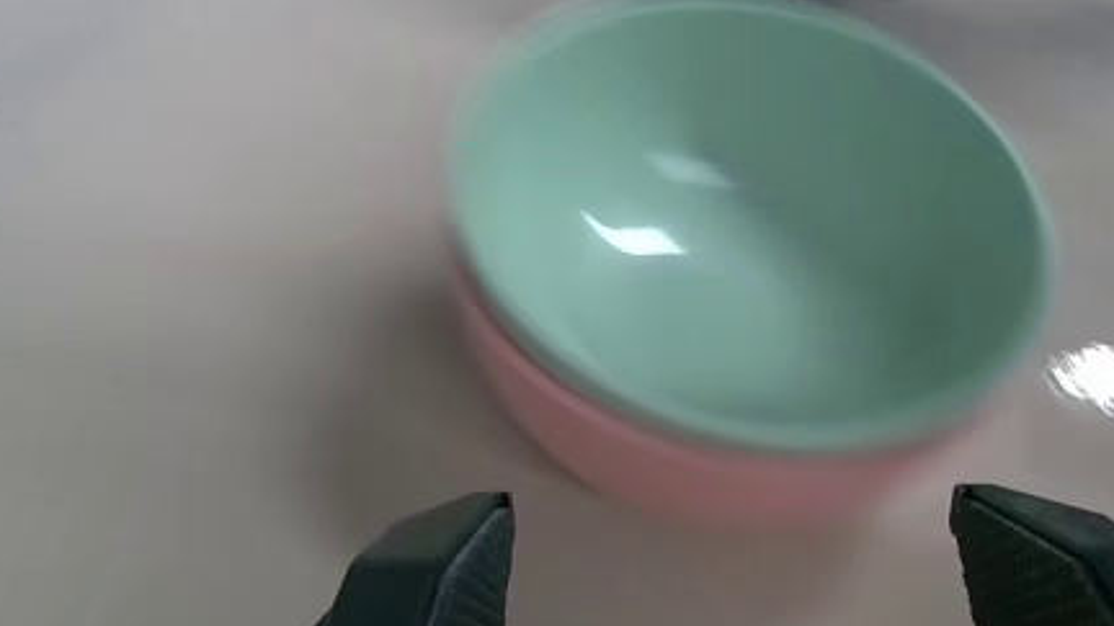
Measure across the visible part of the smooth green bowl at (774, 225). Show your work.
Actual size: about 13.2 cm
Edge pixels: (455, 146), (1048, 294)
Apparent size = sqrt((1048 - 455)^2 + (294 - 146)^2) = 611 px
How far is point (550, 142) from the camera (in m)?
0.256
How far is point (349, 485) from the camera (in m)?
0.236
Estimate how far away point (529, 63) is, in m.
0.241
